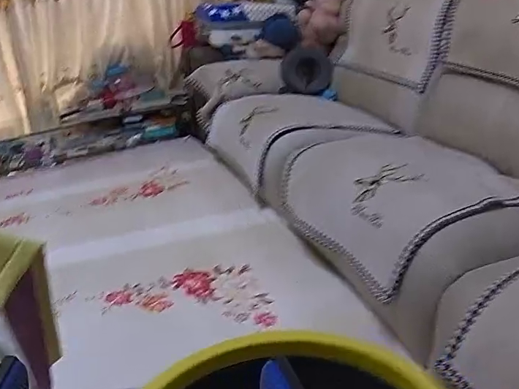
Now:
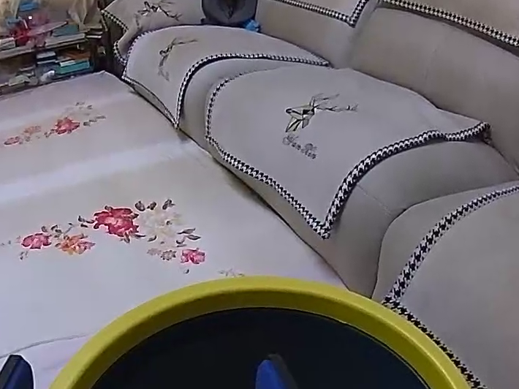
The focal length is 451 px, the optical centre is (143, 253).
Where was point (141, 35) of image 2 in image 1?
[223, 103]
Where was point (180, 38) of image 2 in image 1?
[260, 107]
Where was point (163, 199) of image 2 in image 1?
[241, 263]
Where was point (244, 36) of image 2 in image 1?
[320, 105]
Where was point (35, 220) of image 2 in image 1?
[119, 278]
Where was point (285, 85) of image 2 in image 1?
[356, 154]
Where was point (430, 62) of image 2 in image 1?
[493, 127]
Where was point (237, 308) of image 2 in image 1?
[281, 355]
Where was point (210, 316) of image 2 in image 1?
[258, 360]
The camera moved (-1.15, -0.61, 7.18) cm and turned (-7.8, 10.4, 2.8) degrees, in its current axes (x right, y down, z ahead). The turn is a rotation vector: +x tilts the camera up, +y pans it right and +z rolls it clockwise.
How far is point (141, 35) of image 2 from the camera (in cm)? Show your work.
In image 1: (223, 103)
Lens distortion: too large to triangulate
Estimated depth: about 172.7 cm
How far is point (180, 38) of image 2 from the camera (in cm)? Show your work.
In image 1: (260, 107)
Lens distortion: too large to triangulate
Estimated depth: about 148.1 cm
